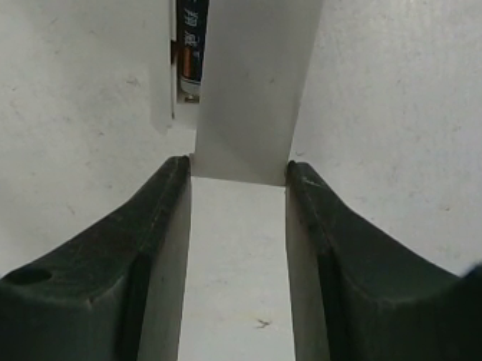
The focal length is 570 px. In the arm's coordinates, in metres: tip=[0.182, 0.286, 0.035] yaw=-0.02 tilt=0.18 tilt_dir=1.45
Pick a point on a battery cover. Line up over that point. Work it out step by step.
Battery cover: at (266, 3)
Where the gripper would land: (236, 172)
Gap right in the picture ≈ 0.006 m
Gap up in the picture ≈ 0.051 m
Picture right, in the arm's axes = (cos(yaw), sin(yaw)) = (cos(-0.02), sin(-0.02)) = (1.000, -0.020)
Picture up, in the arm's axes = (-sin(yaw), cos(yaw)) = (0.020, 1.000)
Move = gap right × picture right + gap up × picture up = 0.006 × (1.000, -0.020) + 0.051 × (0.020, 1.000) = (0.007, 0.051) m
Goal = tip + move = (0.182, 0.286) + (0.007, 0.051) = (0.189, 0.337) m
Distance to move = √(0.007² + 0.051²) = 0.051 m
Lined up before the move (within 0.02 m)? 0.051 ≥ 0.02, so no
